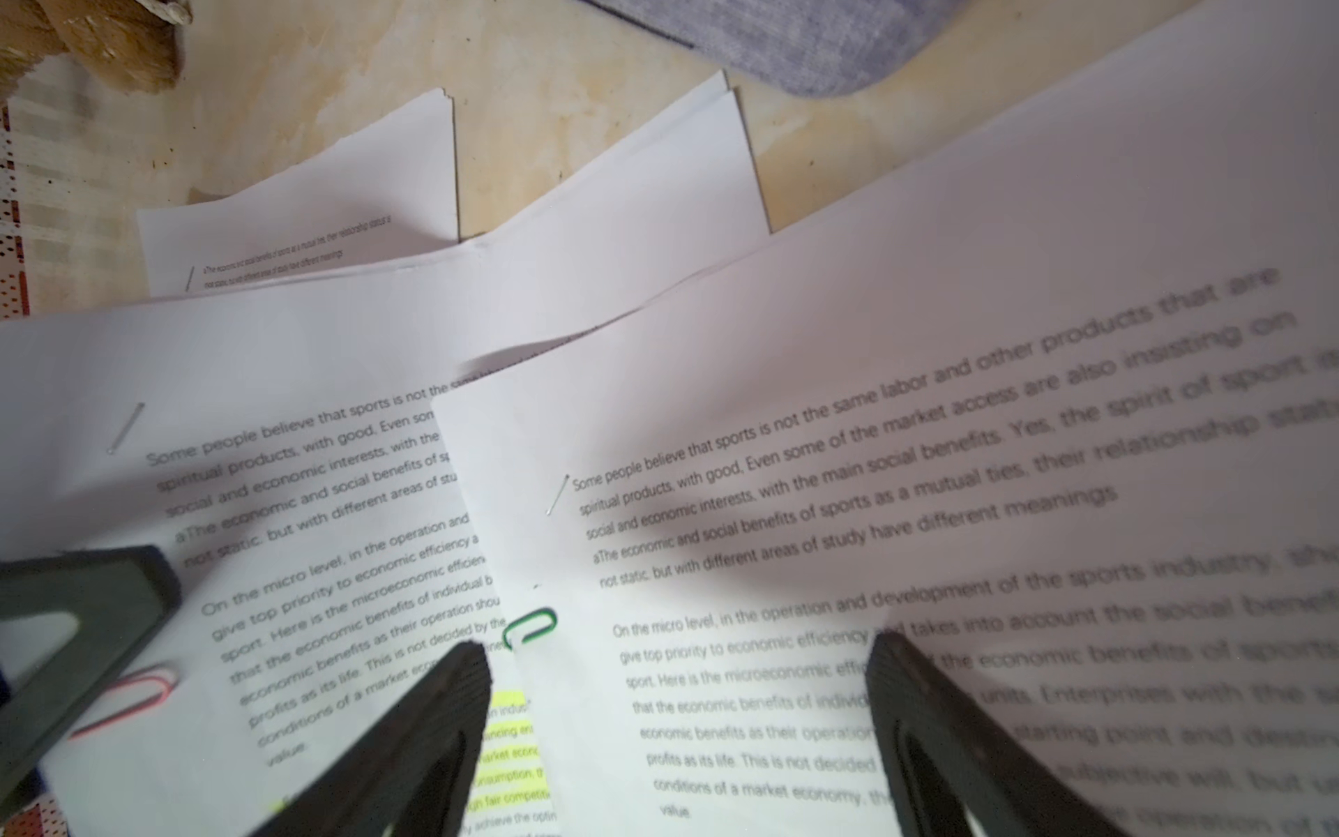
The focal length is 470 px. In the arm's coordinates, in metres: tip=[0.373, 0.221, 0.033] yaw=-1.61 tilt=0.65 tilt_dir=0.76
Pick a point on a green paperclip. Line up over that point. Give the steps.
Green paperclip: at (546, 612)
Where the gripper would land: (722, 629)
Gap right in the image ≈ -0.058 m
Gap up in the image ≈ -0.008 m (measured parallel to the ground, though from here the point appears above the landing spot)
Image right, in the arm's axes = (cos(yaw), sin(yaw)) = (cos(-1.61), sin(-1.61)) = (-0.039, -0.999)
Image up, in the arm's axes = (-sin(yaw), cos(yaw)) = (0.999, -0.039)
Move = gap right × image right + gap up × image up = -0.058 × (-0.039, -0.999) + (-0.008) × (0.999, -0.039) = (-0.006, 0.058) m
Goal = tip + move = (0.373, 0.221) + (-0.006, 0.058) = (0.367, 0.279) m
Distance to move = √((-0.006)² + 0.058²) = 0.058 m
Lined up before moving (within 0.02 m)? 0.058 ≥ 0.02, so no
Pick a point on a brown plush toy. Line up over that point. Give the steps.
Brown plush toy: at (118, 36)
Where the gripper would land: (722, 629)
Gap right in the image ≈ -0.297 m
Gap up in the image ≈ 0.210 m
Image right, in the arm's axes = (cos(yaw), sin(yaw)) = (cos(-1.61), sin(-1.61)) = (-0.039, -0.999)
Image up, in the arm's axes = (-sin(yaw), cos(yaw)) = (0.999, -0.039)
Move = gap right × image right + gap up × image up = -0.297 × (-0.039, -0.999) + 0.210 × (0.999, -0.039) = (0.221, 0.289) m
Goal = tip + move = (0.373, 0.221) + (0.221, 0.289) = (0.594, 0.510) m
Distance to move = √(0.221² + 0.289²) = 0.364 m
Lined up before moving (within 0.02 m)? 0.364 ≥ 0.02, so no
